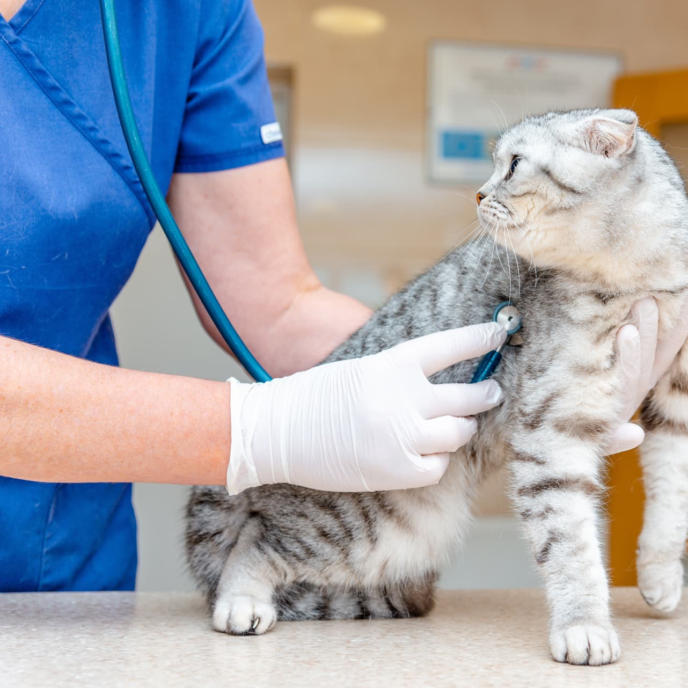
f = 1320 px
Looking at the framed certificate on wall at 502,97 and the white latex glove at 361,417, the camera sits closer to the white latex glove.
Looking at the point at 422,33 and the point at 358,387, the camera sits closer to the point at 358,387.
Looking at the point at 445,76 and the silver tabby cat at 554,411, the camera sits closer to the silver tabby cat at 554,411.
Straight-line distance, the framed certificate on wall at 502,97 to the silver tabby cat at 554,411: one hundred twenty-nine centimetres.
The distance from the camera to the stethoscope chest piece at 512,329 is eighty-nine centimetres.
